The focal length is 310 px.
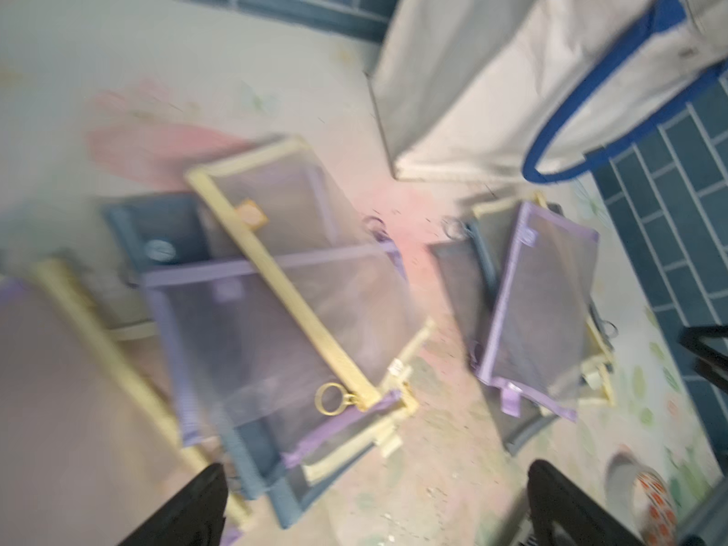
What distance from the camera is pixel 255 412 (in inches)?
8.82

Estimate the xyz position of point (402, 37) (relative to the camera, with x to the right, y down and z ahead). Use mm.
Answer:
(45, -249, 362)

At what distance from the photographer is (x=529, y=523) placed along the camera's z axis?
28.1cm

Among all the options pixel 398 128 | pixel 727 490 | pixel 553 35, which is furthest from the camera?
pixel 727 490

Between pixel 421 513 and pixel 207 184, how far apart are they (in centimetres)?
33.0

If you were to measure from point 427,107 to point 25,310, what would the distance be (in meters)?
0.380

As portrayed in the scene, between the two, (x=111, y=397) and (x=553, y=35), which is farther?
(x=553, y=35)

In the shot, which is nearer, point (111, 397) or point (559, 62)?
point (111, 397)

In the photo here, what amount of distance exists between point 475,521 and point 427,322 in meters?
0.186

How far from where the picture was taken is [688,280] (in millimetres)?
525

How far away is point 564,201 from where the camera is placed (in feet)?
1.688

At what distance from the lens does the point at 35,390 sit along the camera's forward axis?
8.15 inches

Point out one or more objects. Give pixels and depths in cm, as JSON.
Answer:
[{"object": "yellow-trimmed pouch", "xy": [299, 264], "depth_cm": 28.6}]

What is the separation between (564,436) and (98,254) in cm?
50.5

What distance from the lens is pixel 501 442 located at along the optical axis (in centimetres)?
31.8

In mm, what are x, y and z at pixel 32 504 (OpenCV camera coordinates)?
(-204, 133, 188)

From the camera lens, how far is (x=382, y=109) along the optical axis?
0.402m

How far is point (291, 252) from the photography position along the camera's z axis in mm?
299
